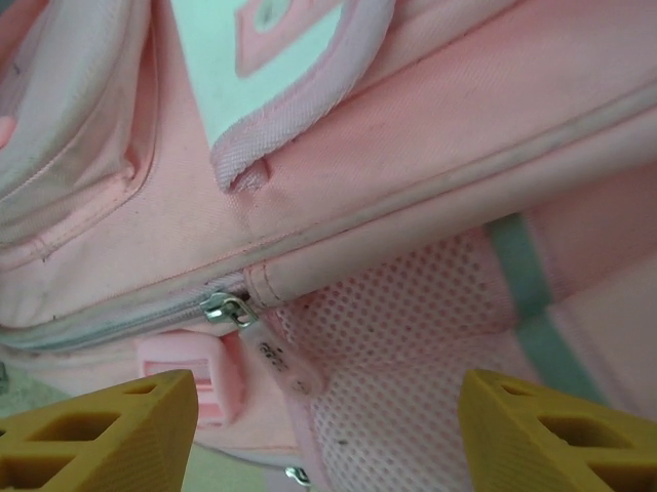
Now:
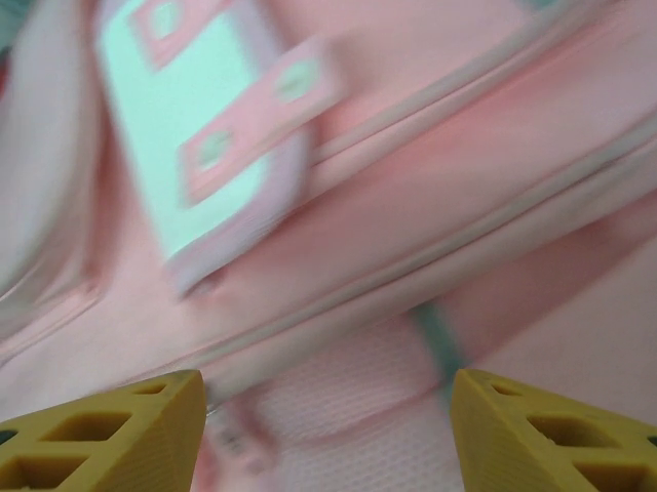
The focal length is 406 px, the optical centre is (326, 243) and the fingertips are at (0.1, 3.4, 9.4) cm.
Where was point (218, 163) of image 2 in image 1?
[281, 19]
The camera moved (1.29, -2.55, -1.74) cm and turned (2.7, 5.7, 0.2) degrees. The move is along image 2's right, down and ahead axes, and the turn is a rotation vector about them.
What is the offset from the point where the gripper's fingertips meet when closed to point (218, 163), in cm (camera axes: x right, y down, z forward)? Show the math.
Same point in image 1: (281, 19)
Lens distortion: small
Without the rotation = (281, 19) rotated by (-2.7, -5.7, -0.2) degrees = (240, 40)
Disparity in y = 40 - 163 = -123 px
Pixels from centre = 40 - 243 = -203 px
Depth = (focal length · move down - pixels from centre · move ahead) / disparity = (406 · (-2.55) - (-203) · (-1.74)) / (-123) = (-1035.3 - 353.22) / (-123) = -1388.52 / (-123) = 11.3 cm
Right of the camera = (x - centre x) · depth / focal length = (218 - 326) · 11.3 / 406 = -3.0 cm
Down from the camera = (y - centre y) · depth / focal length = (163 - 243) · 11.3 / 406 = -2.2 cm
Offset = (right, down, depth) - fingertips = (-3.0, -2.2, 11.3) - (0.1, 3.4, 9.4) = (-3.1, -5.6, 1.9) cm
Is that point where the fingertips would close? no
